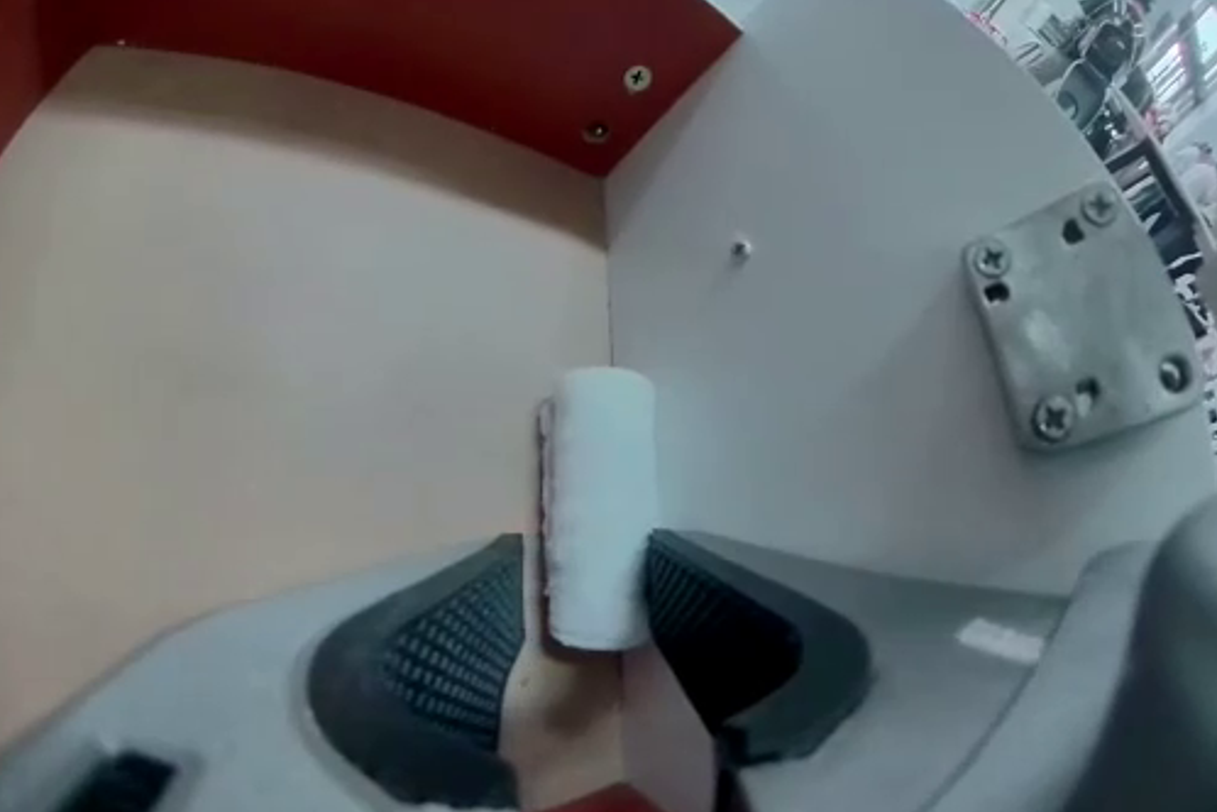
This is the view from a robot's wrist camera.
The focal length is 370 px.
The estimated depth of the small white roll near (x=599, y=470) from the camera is 10.2 cm.
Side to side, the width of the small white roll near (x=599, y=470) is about 3.5 cm.
